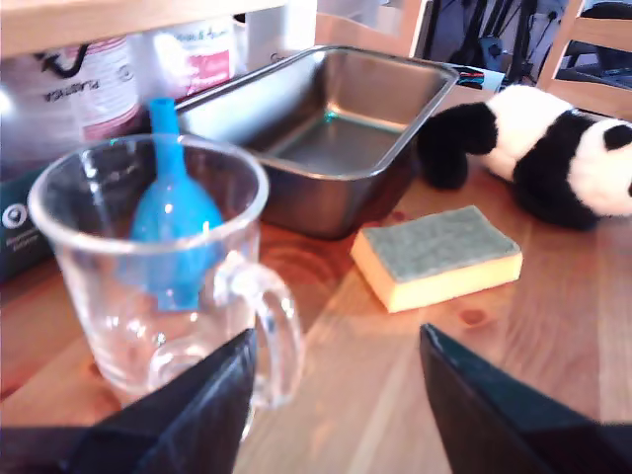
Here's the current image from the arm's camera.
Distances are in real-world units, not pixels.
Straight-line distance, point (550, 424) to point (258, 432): 14.3 cm.
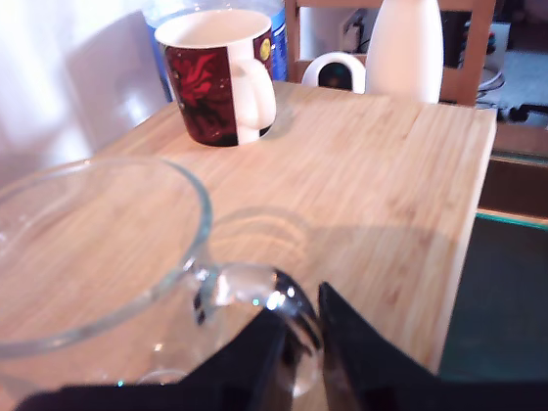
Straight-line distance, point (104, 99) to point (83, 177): 18.2 cm.
